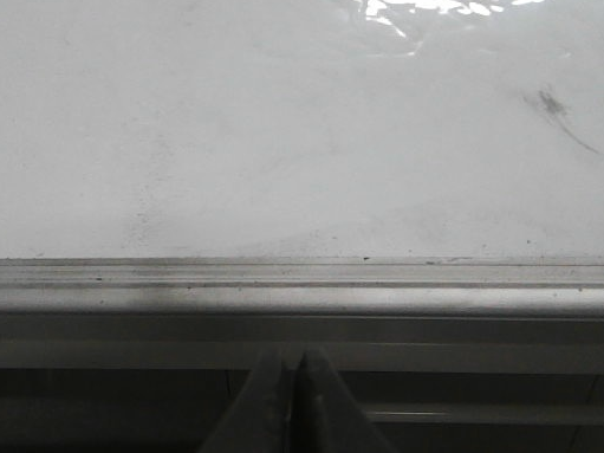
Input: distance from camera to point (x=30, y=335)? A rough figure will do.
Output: Roughly 0.20 m from the viewpoint.
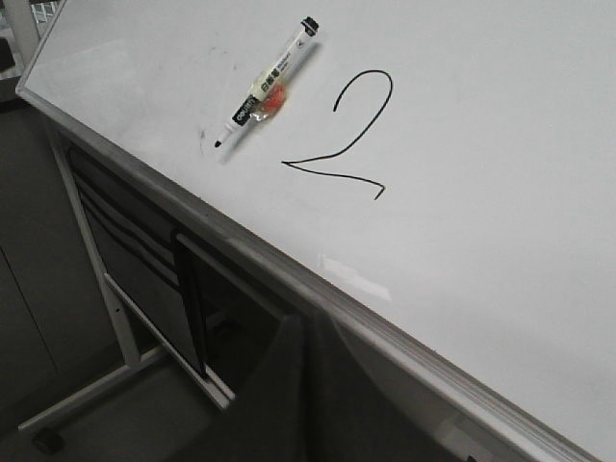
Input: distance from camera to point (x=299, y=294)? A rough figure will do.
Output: Roughly 0.34 m from the viewpoint.
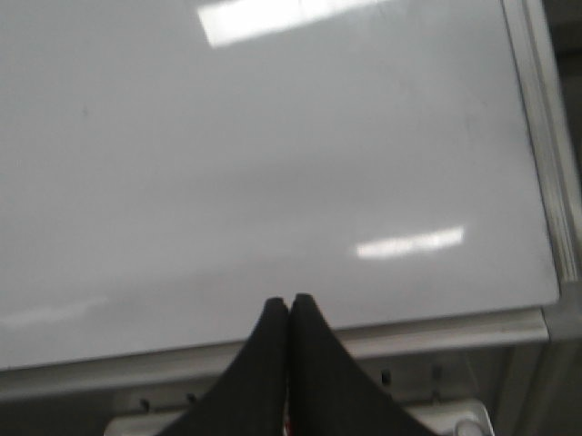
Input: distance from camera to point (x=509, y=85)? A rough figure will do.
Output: Roughly 0.24 m from the viewpoint.
